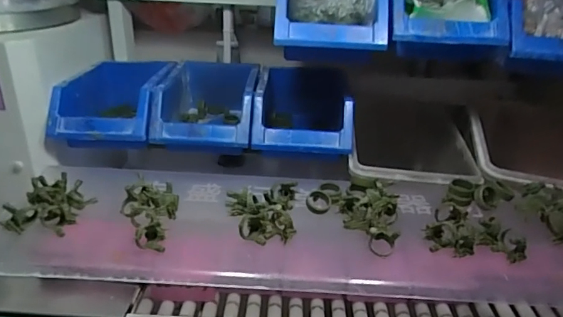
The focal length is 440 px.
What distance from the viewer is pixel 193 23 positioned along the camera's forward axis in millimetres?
729

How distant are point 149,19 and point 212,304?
47.3 cm

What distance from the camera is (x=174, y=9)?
0.697 metres

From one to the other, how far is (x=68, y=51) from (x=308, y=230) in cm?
39.3

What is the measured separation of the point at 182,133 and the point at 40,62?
181mm

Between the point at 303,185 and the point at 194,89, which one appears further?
the point at 194,89

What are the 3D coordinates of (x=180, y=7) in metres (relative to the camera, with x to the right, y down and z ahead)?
(-0.161, -0.240, 0.695)

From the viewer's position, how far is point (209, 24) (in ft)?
2.503

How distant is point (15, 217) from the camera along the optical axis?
0.414 meters

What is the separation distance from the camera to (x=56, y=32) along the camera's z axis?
0.551 meters

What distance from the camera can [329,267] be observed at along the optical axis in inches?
19.10

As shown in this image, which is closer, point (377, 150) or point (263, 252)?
point (263, 252)

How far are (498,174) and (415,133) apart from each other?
20.0cm

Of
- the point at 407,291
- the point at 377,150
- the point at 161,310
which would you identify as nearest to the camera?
the point at 407,291

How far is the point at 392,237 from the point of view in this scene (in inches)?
16.10

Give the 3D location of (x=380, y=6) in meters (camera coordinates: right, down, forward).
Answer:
(0.107, -0.164, 0.473)

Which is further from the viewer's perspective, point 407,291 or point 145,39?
point 145,39

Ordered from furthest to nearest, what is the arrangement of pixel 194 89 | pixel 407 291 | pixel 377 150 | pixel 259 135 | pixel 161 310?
1. pixel 377 150
2. pixel 194 89
3. pixel 259 135
4. pixel 161 310
5. pixel 407 291

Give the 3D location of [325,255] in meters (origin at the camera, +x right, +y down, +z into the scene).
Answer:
(0.049, 0.108, 0.487)

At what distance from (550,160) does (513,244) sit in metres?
0.349

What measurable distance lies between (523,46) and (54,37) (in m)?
0.544

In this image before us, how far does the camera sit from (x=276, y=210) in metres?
0.425

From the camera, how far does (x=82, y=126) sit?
0.538 m
